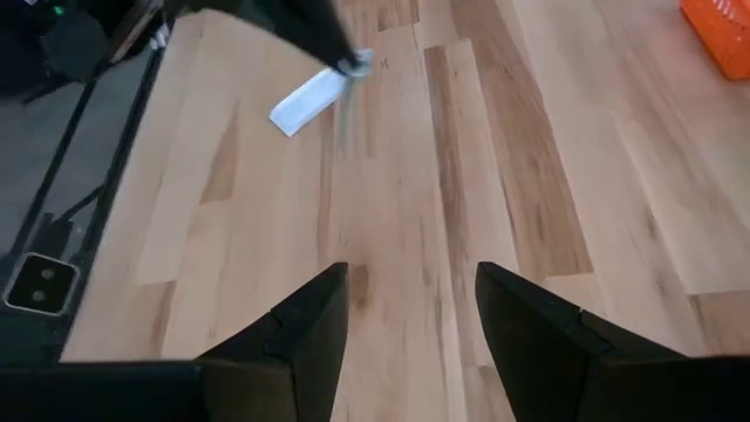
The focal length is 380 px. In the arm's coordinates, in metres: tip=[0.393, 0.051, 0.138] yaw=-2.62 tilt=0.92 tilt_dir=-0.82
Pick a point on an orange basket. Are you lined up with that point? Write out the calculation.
Orange basket: at (728, 31)
Spot straight below the gripper: (466, 356)
Offset right in the image ≈ 0.196 m
Offset up in the image ≈ 0.192 m
Image right, in the arm's axes = (cos(yaw), sin(yaw)) = (cos(-2.62), sin(-2.62)) = (-0.867, -0.498)
Image up, in the arm's axes = (-sin(yaw), cos(yaw)) = (0.498, -0.867)
Move = offset right × image right + offset up × image up = 0.196 × (-0.867, -0.498) + 0.192 × (0.498, -0.867) = (-0.074, -0.264) m
Goal = tip + move = (0.393, 0.051) + (-0.074, -0.264) = (0.319, -0.213) m
Length of the move = √((-0.074)² + (-0.264)²) = 0.274 m
Lined up (within 0.02 m)? 0.274 ≥ 0.02, so no
